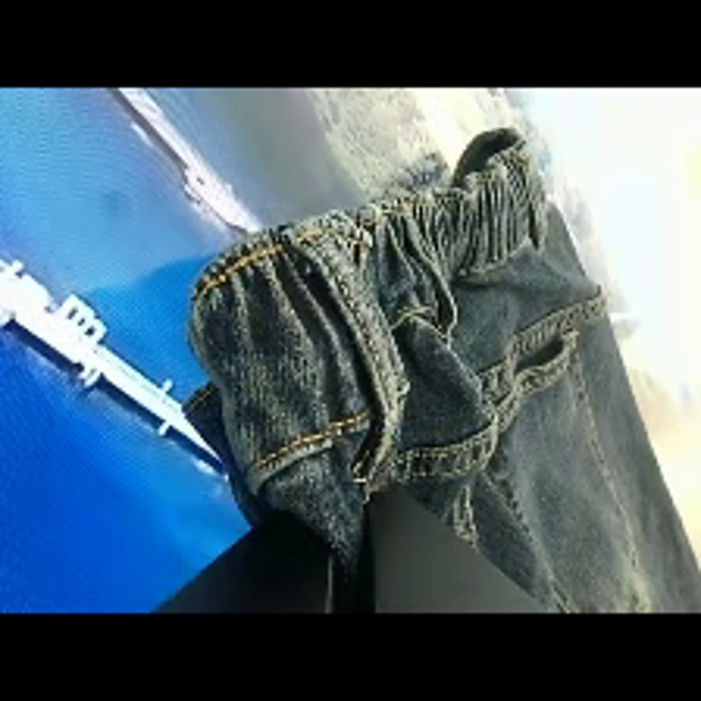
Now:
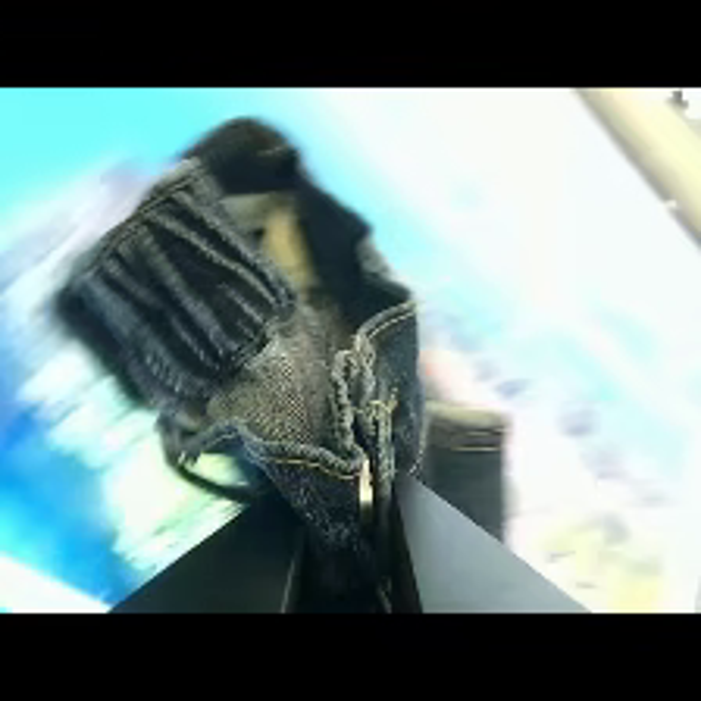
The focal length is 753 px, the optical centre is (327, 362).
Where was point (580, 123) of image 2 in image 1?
out of view
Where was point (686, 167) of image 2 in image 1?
out of view
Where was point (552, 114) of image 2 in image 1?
out of view
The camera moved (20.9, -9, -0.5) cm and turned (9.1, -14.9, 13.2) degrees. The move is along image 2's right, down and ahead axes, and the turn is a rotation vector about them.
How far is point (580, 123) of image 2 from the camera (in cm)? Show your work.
In image 1: out of view, so can't triangulate
Depth by eye ≈ 65.9 cm
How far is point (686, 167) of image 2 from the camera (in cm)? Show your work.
In image 1: out of view, so can't triangulate
Depth by eye ≈ 72.1 cm
